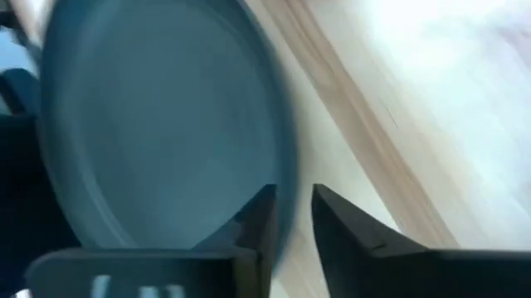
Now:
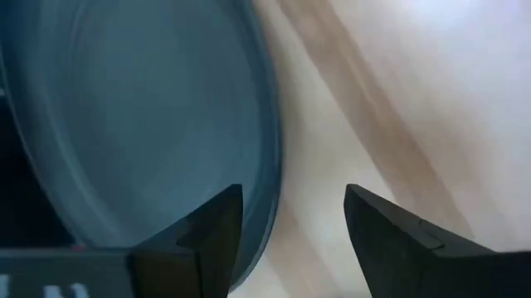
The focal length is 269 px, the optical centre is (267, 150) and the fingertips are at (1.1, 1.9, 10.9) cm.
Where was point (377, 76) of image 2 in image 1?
[376, 114]
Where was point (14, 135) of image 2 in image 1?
[39, 153]
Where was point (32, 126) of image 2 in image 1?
[56, 150]
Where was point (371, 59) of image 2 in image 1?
[370, 100]
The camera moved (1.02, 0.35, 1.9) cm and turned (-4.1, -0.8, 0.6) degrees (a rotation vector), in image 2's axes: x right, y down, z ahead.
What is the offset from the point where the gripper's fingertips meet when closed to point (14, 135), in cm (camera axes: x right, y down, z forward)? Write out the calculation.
Same point in image 1: (39, 153)
Lens distortion: small
Corrected for the turn = (39, 153) rotated by (4.1, 0.8, -0.6) degrees = (45, 136)
Parallax in x = 45 - 14 = 31 px
Pixels from centre = 45 - 267 = -222 px
Depth = (focal length · move right - pixels from centre · move ahead) / parallax = (269 · 1.02 - (-222) · 1.9) / 31 = (274.38 - (-421.8)) / 31 = 696.18 / 31 = 22.5 cm
Right of the camera ≈ -21.5 cm
Down from the camera ≈ -1.3 cm
From the fingertips = (right, down, depth) - fingertips = (-21.5, -1.3, 22.5) - (1.1, 1.9, 10.9) = (-22.6, -3.2, 11.6) cm
Is that point where the fingertips would close? no
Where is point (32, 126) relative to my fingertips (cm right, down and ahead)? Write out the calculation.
Same point in image 1: (56, 150)
Lens distortion: small
Corrected for the turn = (56, 150) rotated by (4.1, 0.8, -0.6) degrees = (61, 133)
Parallax in x = 61 - 32 = 29 px
Pixels from centre = 61 - 267 = -206 px
Depth = (focal length · move right - pixels from centre · move ahead) / parallax = (269 · 1.02 - (-206) · 1.9) / 29 = (274.38 - (-391.4)) / 29 = 665.78 / 29 = 23.0 cm
Right of the camera ≈ -20.4 cm
Down from the camera ≈ -2.1 cm
From the fingertips = (right, down, depth) - fingertips = (-20.4, -2.1, 23.0) - (1.1, 1.9, 10.9) = (-21.5, -4.0, 12.1) cm
Is that point where the fingertips would close? no
